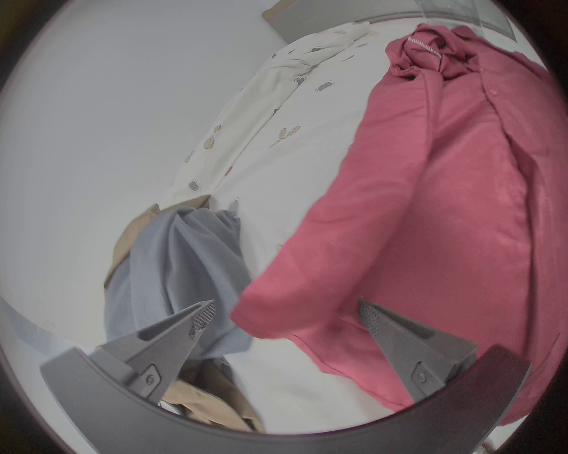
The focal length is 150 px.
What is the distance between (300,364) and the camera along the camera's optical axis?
103 mm

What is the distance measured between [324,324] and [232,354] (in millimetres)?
139

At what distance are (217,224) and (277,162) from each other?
13.2 cm

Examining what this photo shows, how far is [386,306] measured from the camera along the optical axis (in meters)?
0.08

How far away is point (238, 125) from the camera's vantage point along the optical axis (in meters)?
0.36

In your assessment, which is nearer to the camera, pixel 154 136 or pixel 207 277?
pixel 207 277

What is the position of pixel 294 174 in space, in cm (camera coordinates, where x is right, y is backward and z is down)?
(1.4, -19.7, -7.1)

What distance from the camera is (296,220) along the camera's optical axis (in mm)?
167

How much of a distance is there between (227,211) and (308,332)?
225mm

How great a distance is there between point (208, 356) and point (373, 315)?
0.18 metres

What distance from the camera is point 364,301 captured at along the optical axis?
0.09 m

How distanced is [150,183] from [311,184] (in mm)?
887

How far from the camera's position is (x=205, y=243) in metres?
0.16

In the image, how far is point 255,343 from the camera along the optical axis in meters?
0.14

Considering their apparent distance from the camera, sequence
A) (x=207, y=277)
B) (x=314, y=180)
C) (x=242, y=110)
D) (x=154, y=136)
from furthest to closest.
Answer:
(x=154, y=136) > (x=242, y=110) > (x=314, y=180) > (x=207, y=277)

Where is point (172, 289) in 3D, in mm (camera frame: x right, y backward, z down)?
(-104, -118, 58)

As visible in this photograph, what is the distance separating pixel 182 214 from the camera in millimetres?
180

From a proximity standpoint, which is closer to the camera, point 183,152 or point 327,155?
point 327,155

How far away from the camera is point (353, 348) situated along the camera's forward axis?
0.08m

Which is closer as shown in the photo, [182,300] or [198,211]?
[182,300]

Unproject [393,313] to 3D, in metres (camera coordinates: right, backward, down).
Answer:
(0.055, -0.060, 0.043)

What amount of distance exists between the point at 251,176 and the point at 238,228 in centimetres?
10.5

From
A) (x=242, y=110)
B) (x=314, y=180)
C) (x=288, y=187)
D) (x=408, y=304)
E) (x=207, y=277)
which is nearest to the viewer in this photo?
(x=408, y=304)
